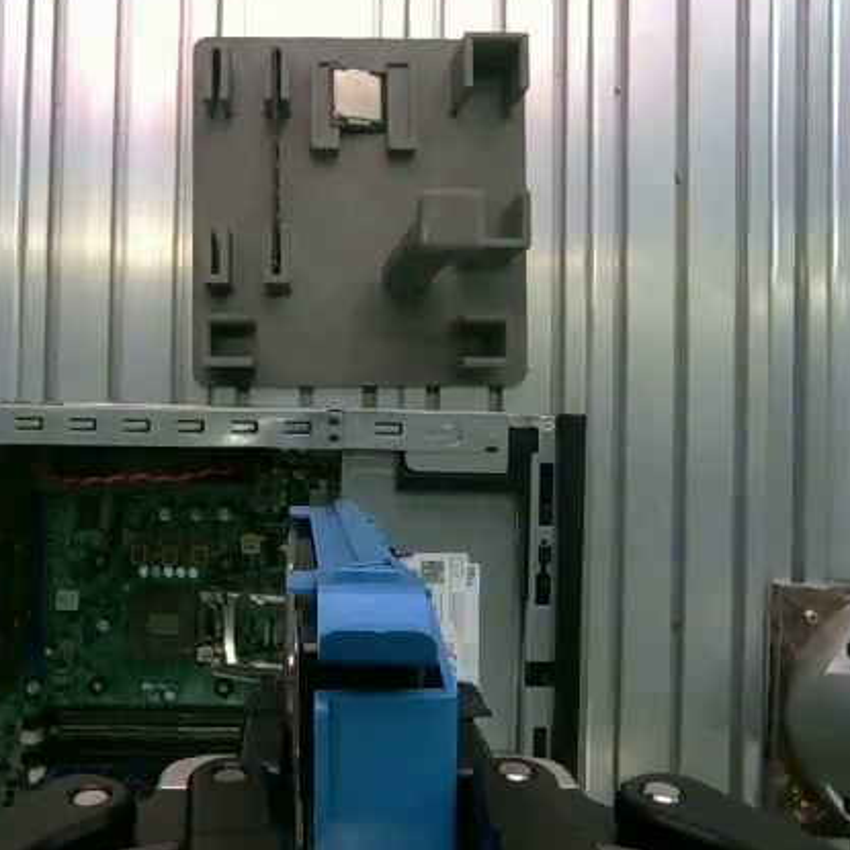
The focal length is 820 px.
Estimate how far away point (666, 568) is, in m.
0.515
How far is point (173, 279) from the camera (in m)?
0.510
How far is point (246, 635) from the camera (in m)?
0.488
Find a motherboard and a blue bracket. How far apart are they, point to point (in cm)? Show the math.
Motherboard: at (93, 613), depth ≈ 48.7 cm
Blue bracket: at (384, 740), depth ≈ 11.6 cm
Difference in the image plane ≈ 15.8 cm
Depth difference = 48.7 - 11.6 = 37.1 cm
Distance = √(difference in the image plane² + depth difference²) = √(15.8² + 37.1²) = 40.3 cm
